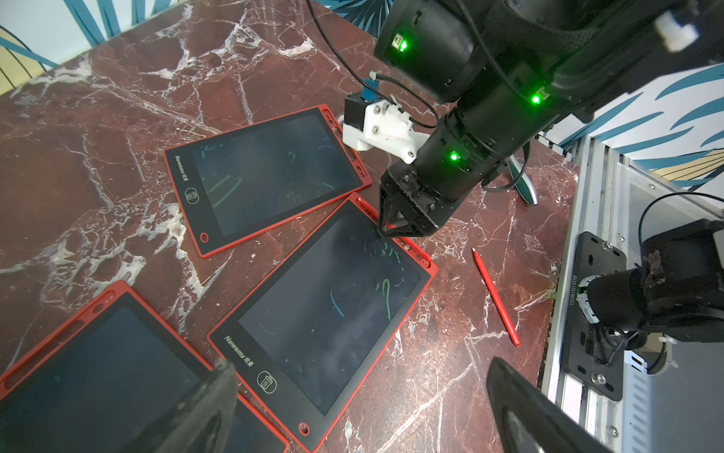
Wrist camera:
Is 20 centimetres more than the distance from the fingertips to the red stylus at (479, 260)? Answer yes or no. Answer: No
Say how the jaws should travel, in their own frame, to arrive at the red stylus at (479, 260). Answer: 15.6 centimetres to the right, then 10.2 centimetres down, then 21.7 centimetres forward
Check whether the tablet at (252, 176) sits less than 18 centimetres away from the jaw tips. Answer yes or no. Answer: No
